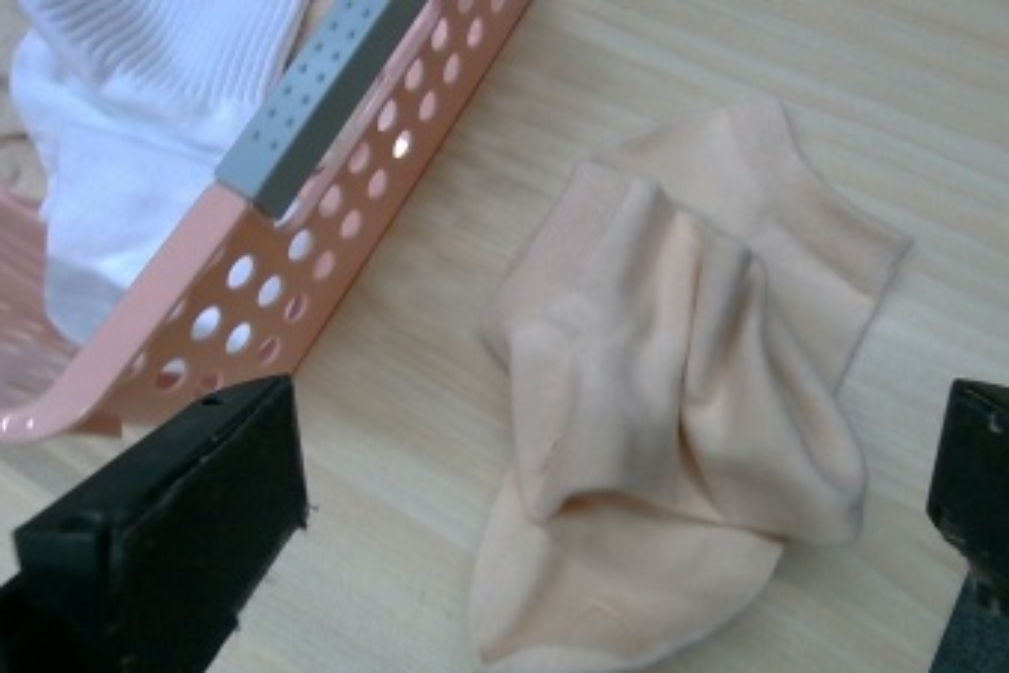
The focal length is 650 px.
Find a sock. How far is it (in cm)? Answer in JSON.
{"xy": [680, 388], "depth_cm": 17.6}
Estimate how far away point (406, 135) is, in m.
0.202
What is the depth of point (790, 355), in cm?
18.5
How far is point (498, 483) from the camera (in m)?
0.198
